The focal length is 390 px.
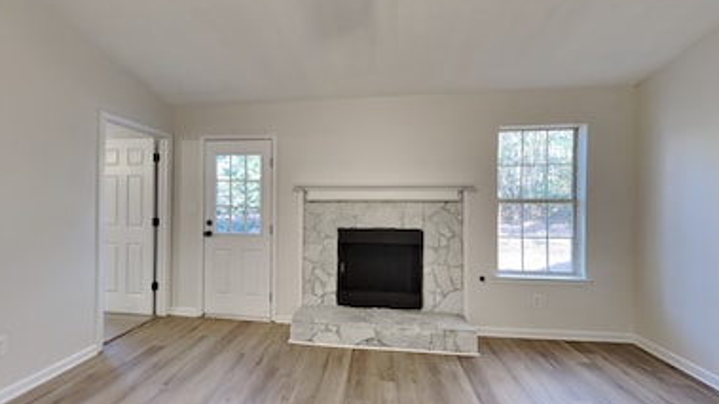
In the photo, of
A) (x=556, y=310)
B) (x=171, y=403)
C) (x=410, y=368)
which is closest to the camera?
(x=171, y=403)

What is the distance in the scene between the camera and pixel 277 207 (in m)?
4.12

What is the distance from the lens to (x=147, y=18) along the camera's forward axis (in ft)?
9.19

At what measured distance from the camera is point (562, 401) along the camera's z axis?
2622mm

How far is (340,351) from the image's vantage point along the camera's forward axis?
335 cm

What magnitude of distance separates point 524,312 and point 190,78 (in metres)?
3.90

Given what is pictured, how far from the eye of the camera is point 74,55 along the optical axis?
9.40ft

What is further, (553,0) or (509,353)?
(509,353)

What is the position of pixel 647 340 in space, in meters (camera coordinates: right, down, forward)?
(2.53, 1.24, 3.61)

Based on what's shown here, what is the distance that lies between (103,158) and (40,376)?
5.52 feet

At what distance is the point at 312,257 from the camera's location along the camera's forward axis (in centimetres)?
406

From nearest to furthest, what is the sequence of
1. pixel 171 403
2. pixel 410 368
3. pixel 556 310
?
pixel 171 403, pixel 410 368, pixel 556 310

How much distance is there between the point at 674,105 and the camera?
11.0ft

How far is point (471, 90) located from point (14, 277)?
3976mm

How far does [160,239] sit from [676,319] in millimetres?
4798

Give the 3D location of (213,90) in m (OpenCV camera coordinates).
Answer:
(-1.50, -1.12, 3.84)

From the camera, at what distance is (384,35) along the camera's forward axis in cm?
304

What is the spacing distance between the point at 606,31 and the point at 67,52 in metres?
3.99

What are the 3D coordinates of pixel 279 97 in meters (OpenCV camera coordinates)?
(-0.86, -1.08, 4.04)

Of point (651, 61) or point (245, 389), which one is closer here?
point (245, 389)

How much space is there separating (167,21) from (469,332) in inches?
137

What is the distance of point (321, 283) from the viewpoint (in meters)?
4.04

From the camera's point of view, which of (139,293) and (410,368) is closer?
(410,368)
